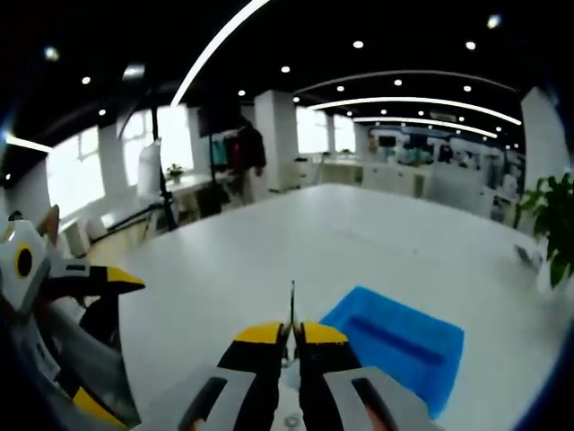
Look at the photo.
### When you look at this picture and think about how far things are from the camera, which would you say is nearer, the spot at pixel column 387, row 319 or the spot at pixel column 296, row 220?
The spot at pixel column 387, row 319.

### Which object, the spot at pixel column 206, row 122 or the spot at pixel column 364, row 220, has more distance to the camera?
The spot at pixel column 206, row 122.

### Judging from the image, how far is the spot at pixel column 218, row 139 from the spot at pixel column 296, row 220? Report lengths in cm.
Around 142.9 centimeters.

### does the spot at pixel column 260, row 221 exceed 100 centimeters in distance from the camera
No.

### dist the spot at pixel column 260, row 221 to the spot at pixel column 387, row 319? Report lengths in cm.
Around 50.6 centimeters.

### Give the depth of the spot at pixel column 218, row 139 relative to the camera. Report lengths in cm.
Around 156.9 centimeters.

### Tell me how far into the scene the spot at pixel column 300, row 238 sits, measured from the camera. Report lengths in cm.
Around 50.2 centimeters.

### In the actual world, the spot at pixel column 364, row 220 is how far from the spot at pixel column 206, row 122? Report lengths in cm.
Around 181.1 centimeters.

